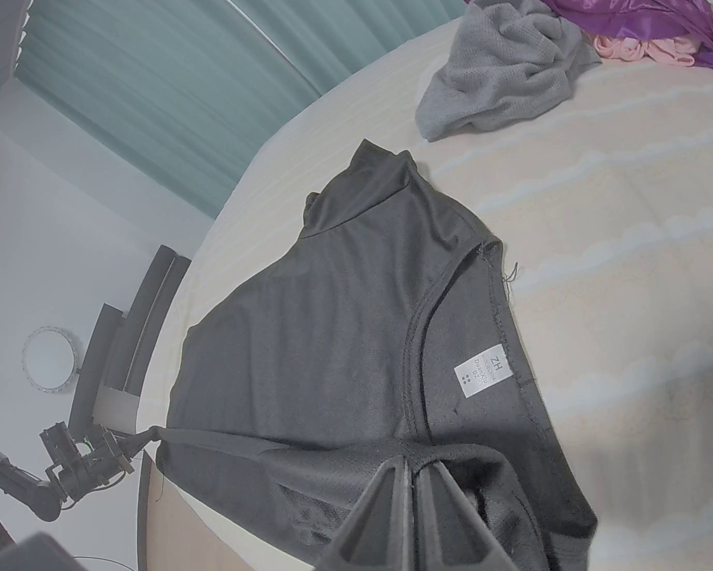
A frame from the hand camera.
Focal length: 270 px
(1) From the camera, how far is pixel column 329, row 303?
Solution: 25.6 cm
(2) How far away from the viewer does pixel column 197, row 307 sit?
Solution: 61.6 cm
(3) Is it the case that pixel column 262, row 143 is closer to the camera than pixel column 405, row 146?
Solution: no
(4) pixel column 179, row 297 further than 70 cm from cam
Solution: yes
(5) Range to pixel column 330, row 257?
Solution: 29.1 cm
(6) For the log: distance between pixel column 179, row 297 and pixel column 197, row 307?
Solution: 33.6 cm
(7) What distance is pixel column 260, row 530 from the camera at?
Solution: 18.0 cm
